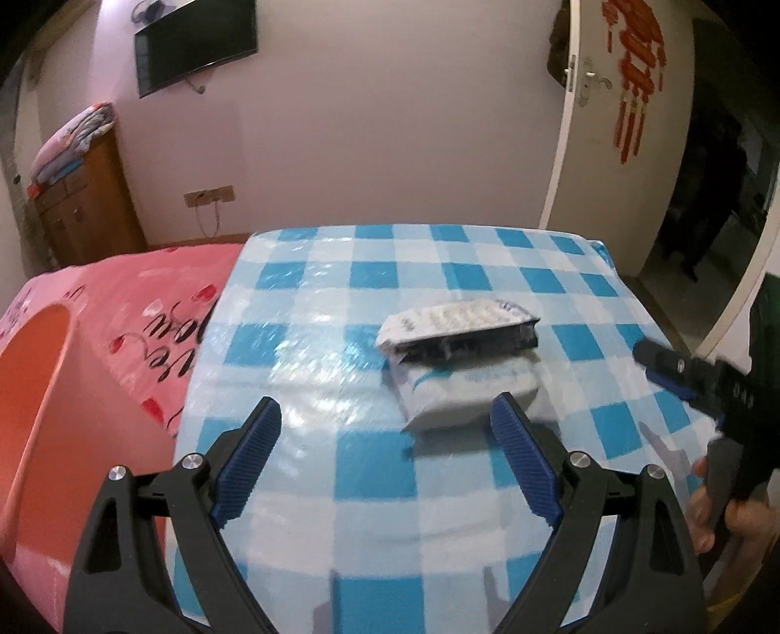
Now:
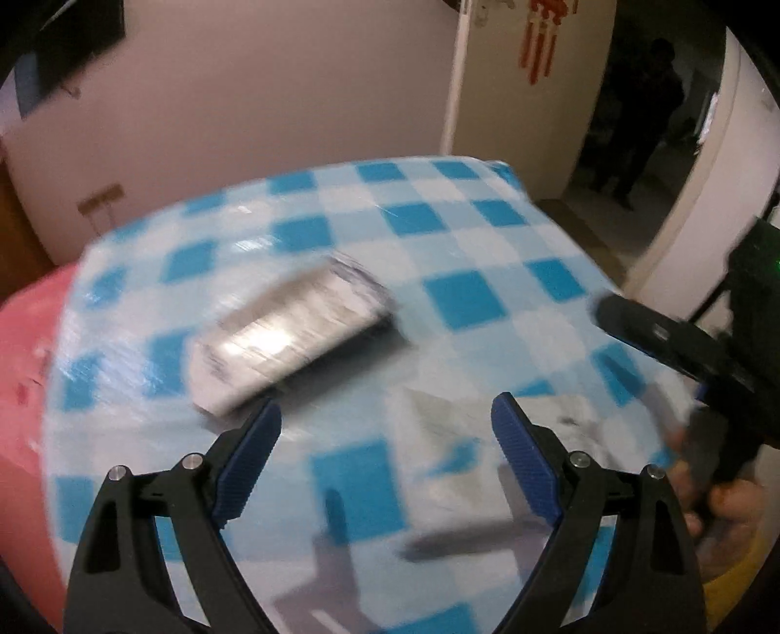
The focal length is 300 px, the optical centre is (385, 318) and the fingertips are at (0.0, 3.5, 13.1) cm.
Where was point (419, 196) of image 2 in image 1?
[544, 263]
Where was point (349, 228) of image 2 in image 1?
[500, 279]
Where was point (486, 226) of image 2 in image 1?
[591, 294]
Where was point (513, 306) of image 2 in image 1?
[607, 353]
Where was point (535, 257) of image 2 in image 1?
[623, 322]
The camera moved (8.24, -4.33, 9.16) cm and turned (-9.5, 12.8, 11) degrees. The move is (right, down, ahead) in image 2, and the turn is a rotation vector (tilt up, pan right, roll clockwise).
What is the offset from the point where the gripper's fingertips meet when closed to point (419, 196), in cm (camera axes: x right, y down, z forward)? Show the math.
In image 1: (544, 263)
Lens distortion: too large to triangulate
Estimated depth ≈ 32.8 cm
Right of the camera ≈ 3.9 cm
Down from the camera ≈ -14.2 cm
From the fingertips = (right, down, depth) − fingertips = (3.9, -14.2, 32.8) − (0.0, 3.5, 13.1) = (3.9, -17.7, 19.7) cm
Would the fingertips close on that exact spot? no
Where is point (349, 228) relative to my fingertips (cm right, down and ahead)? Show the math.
In image 1: (500, 279)
Lens distortion: too large to triangulate
Estimated depth ≈ 27.9 cm
Right of the camera ≈ -3.5 cm
Down from the camera ≈ -8.6 cm
From the fingertips = (right, down, depth) − fingertips = (-3.5, -8.6, 27.9) − (0.0, 3.5, 13.1) = (-3.5, -12.1, 14.8) cm
Would the fingertips close on that exact spot? no
